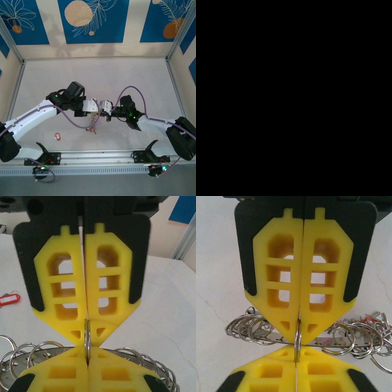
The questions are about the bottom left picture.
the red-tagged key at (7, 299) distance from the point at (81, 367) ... 0.299 meters
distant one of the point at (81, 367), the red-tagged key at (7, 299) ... the red-tagged key at (7, 299)
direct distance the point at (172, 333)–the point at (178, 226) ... 0.530 meters
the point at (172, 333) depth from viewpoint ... 0.378 meters
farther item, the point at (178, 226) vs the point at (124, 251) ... the point at (178, 226)
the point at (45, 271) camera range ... 0.071 meters
